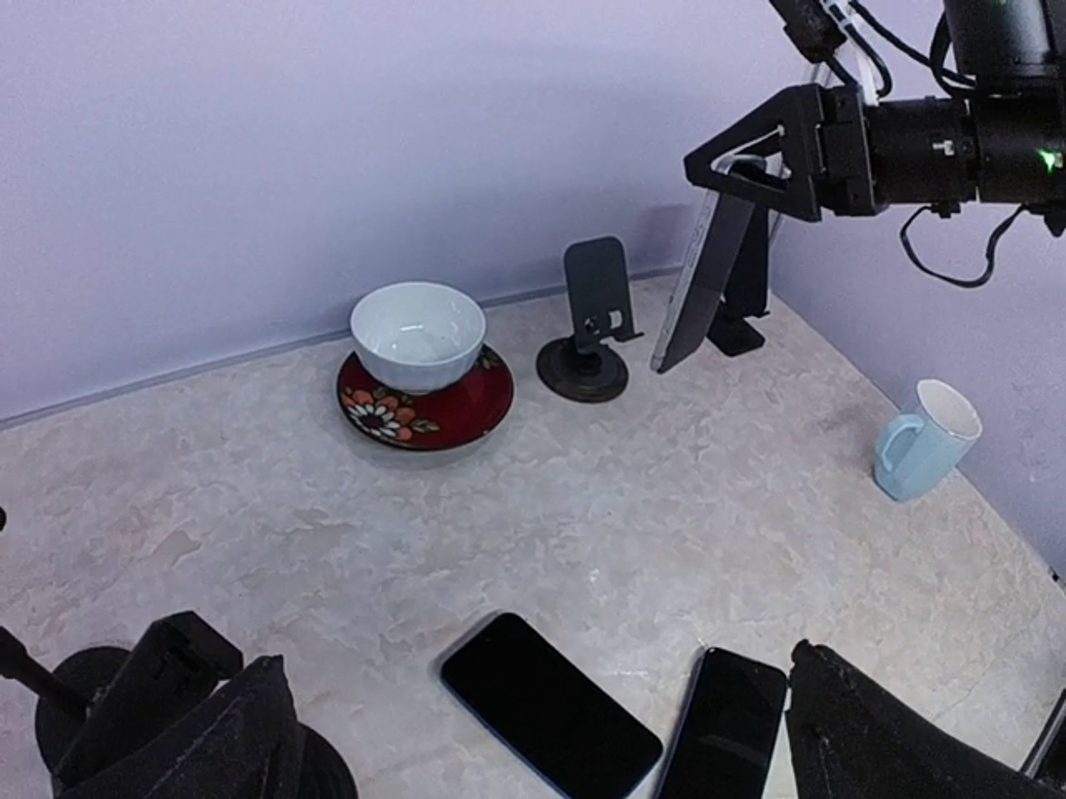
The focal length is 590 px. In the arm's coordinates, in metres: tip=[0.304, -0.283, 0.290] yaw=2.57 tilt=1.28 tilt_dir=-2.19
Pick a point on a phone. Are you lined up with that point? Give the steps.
Phone: at (508, 674)
Spot straight below the gripper: below the picture
Offset right in the picture: about 0.023 m
Offset up in the picture: about 0.104 m
Picture right, in the arm's axes = (cos(yaw), sin(yaw)) = (cos(2.57), sin(2.57)) = (-0.841, 0.541)
Picture up, in the arm's axes = (-sin(yaw), cos(yaw)) = (-0.541, -0.841)
Move = offset right * picture right + offset up * picture up = 0.023 * (-0.841, 0.541) + 0.104 * (-0.541, -0.841) = (-0.076, -0.075) m
New position = tip + move = (0.304, -0.283) + (-0.076, -0.075) = (0.228, -0.358) m
Length of the move = sqrt((-0.076)^2 + (-0.075)^2) = 0.107 m
Lined up (within 0.02 m)? 0.107 >= 0.02, so no
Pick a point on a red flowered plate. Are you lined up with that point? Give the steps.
Red flowered plate: at (460, 415)
Spot straight below the gripper: below the picture
Offset right in the picture: about -0.023 m
Offset up in the picture: about 0.336 m
Picture right, in the arm's axes = (cos(yaw), sin(yaw)) = (cos(2.57), sin(2.57)) = (-0.841, 0.541)
Picture up, in the arm's axes = (-sin(yaw), cos(yaw)) = (-0.541, -0.841)
Move = offset right * picture right + offset up * picture up = -0.023 * (-0.841, 0.541) + 0.336 * (-0.541, -0.841) = (-0.162, -0.295) m
New position = tip + move = (0.304, -0.283) + (-0.162, -0.295) = (0.142, -0.578) m
Length of the move = sqrt((-0.162)^2 + (-0.295)^2) = 0.337 m
Lined up (within 0.02 m)? 0.337 >= 0.02, so no
